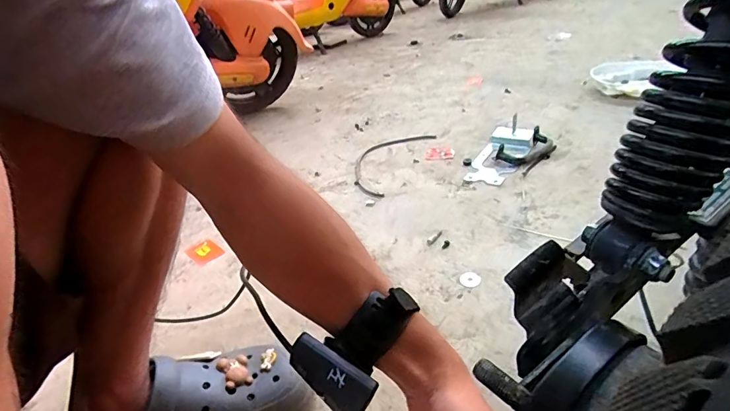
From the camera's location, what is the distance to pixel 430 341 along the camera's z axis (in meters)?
0.328

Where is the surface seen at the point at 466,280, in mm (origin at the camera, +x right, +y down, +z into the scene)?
(153, 113, 648)

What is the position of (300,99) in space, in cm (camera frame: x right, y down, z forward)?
(-23.6, -38.8, 157.0)

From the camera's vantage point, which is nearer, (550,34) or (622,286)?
(622,286)

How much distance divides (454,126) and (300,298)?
0.935m

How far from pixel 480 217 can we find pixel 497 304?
22.6 centimetres

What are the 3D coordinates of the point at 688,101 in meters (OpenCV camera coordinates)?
(0.155, -0.050, 0.205)

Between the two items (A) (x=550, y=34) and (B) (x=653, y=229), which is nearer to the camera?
(B) (x=653, y=229)

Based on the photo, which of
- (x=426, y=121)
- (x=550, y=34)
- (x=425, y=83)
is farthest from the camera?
(x=550, y=34)

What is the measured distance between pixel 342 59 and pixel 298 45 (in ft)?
2.197

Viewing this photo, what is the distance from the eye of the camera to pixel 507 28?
2.068 metres

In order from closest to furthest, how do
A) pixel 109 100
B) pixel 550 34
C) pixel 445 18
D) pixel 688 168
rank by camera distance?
1. pixel 688 168
2. pixel 109 100
3. pixel 550 34
4. pixel 445 18

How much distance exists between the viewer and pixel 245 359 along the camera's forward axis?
1.592 feet

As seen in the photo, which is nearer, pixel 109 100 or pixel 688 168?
pixel 688 168

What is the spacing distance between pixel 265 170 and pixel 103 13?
0.140m

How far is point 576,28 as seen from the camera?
208.1 centimetres

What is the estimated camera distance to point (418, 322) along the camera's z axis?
335 mm

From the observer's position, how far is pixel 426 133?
112.6 cm

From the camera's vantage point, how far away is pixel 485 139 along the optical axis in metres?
1.066

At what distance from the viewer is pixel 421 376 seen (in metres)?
0.318

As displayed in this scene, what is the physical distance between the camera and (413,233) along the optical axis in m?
0.769

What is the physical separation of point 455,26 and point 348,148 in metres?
1.784

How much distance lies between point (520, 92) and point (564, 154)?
15.52 inches
